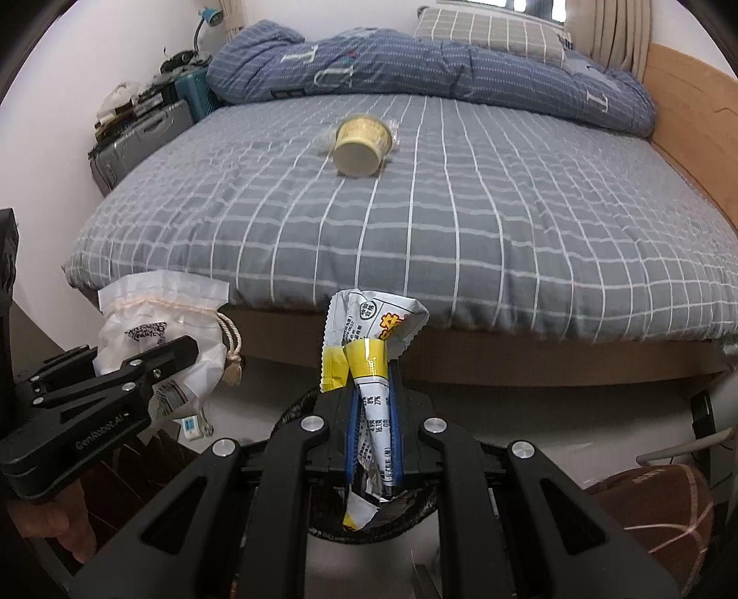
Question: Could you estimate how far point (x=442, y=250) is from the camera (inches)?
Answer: 10.8 in

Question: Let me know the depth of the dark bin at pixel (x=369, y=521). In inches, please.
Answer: 3.5 in

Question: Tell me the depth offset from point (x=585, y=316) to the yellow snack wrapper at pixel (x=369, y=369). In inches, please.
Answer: -6.1 in

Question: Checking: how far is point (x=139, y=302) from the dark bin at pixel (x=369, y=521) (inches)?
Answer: 6.9 in

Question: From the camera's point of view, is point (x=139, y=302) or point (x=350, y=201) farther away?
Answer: point (x=350, y=201)

